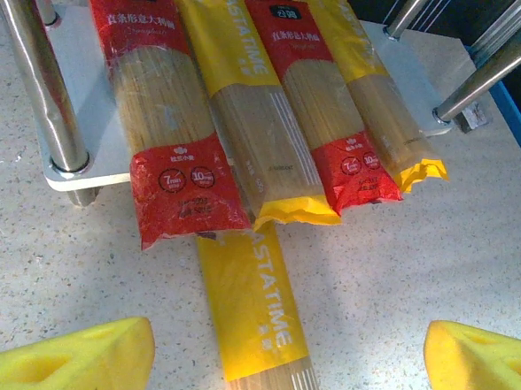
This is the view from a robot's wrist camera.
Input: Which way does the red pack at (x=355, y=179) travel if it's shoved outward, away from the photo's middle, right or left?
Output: Right.
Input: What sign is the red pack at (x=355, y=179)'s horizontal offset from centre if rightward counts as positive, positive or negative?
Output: Positive.
